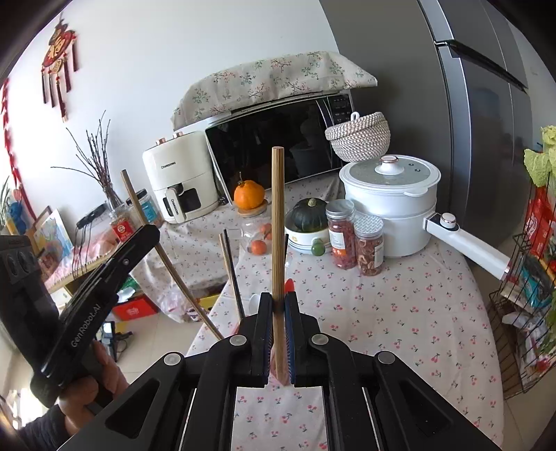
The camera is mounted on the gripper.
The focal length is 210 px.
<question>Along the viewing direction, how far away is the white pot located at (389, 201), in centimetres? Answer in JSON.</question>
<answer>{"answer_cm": 35.3}</answer>
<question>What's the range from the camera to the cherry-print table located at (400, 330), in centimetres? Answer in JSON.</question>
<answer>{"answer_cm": 30.9}</answer>
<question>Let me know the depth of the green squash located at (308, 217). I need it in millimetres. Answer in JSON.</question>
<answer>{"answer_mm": 505}</answer>
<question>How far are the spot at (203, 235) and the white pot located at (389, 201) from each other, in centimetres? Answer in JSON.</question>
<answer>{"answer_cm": 59.5}</answer>
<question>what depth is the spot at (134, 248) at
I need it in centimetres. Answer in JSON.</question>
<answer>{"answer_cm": 13.5}</answer>
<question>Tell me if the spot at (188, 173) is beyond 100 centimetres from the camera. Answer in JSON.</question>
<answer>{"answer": false}</answer>
